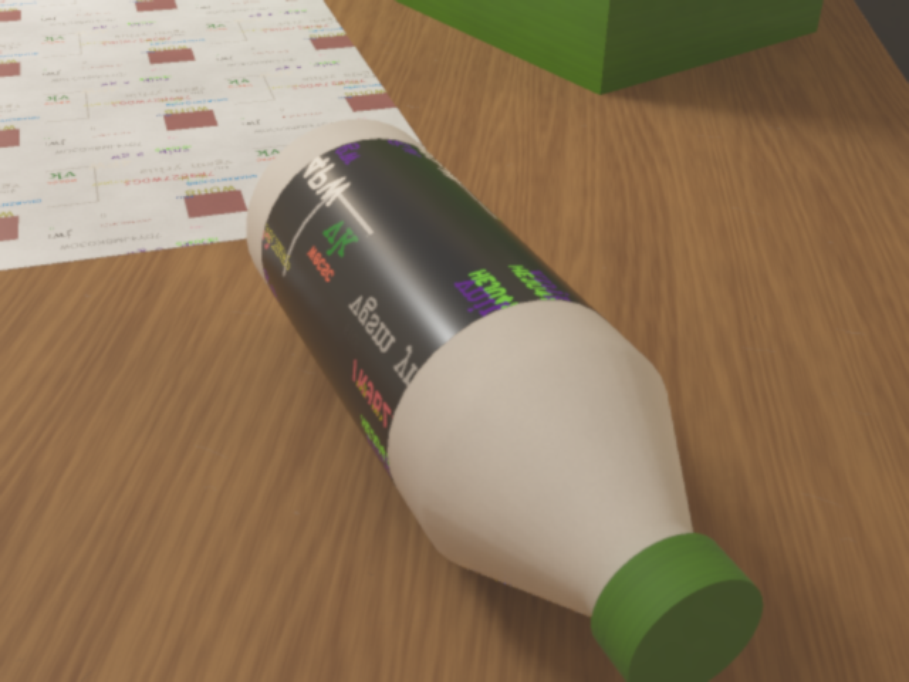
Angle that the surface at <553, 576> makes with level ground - 89 deg
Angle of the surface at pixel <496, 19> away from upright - 0 deg
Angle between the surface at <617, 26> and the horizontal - 90 deg
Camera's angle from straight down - 56 deg
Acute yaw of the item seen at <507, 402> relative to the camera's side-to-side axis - 64 deg
